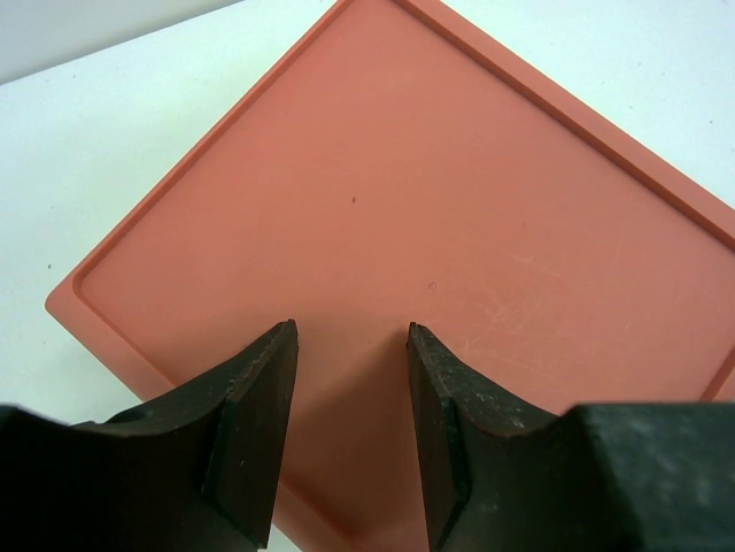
The spot at pixel (x=283, y=153) is at a depth of 0.170 m.
The spot at pixel (x=258, y=138) is at a depth of 0.171 m.
The spot at pixel (x=374, y=127) is at a depth of 0.174 m.
The spot at pixel (x=260, y=305) is at a depth of 0.159 m.
